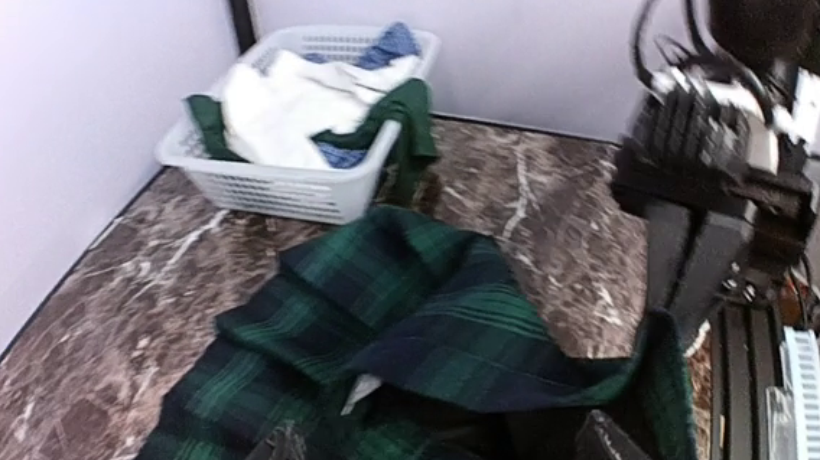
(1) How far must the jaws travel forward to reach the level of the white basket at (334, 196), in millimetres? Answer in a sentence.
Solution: Ignoring sideways offset, the white basket at (334, 196) is ahead of the fingertips along the approach axis by 379 mm.
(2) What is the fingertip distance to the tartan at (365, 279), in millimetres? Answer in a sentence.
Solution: The separation between the fingertips and the tartan at (365, 279) measures 326 mm.
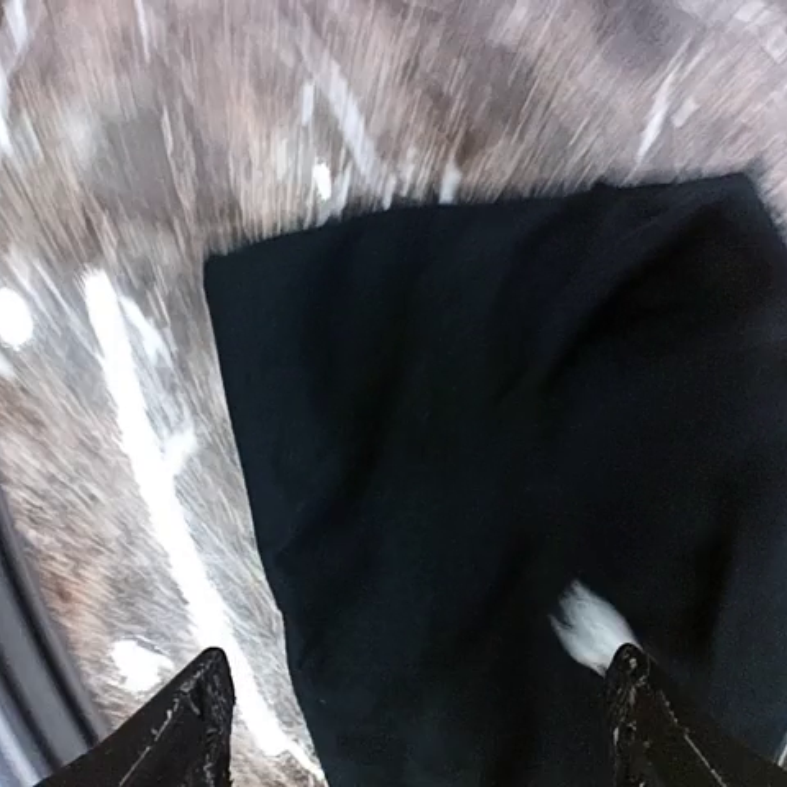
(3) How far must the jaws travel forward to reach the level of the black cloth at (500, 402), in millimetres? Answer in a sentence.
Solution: Ignoring sideways offset, the black cloth at (500, 402) is ahead of the fingertips along the approach axis by 133 mm.
